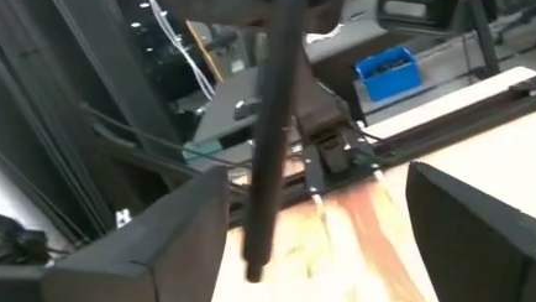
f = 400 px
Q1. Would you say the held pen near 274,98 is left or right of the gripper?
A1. For the held pen near 274,98, it's left.

